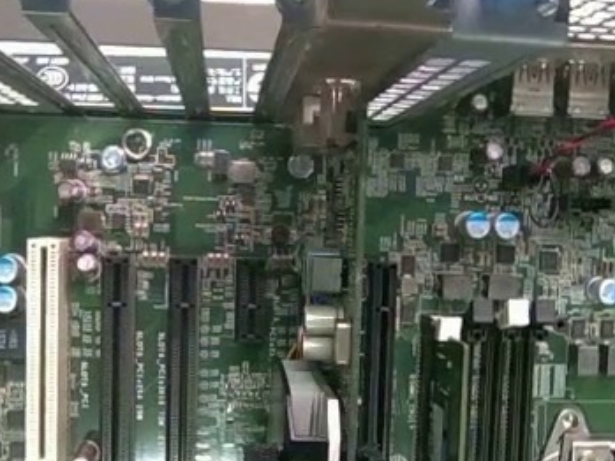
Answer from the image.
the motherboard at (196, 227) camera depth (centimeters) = 21.9
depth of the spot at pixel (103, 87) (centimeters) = 17.3
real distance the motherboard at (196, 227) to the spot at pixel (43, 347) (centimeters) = 5.9
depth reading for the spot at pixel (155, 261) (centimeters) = 21.7
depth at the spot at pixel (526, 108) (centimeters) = 21.3
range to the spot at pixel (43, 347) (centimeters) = 20.4
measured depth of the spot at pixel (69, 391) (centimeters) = 21.3
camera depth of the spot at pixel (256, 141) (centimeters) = 22.0
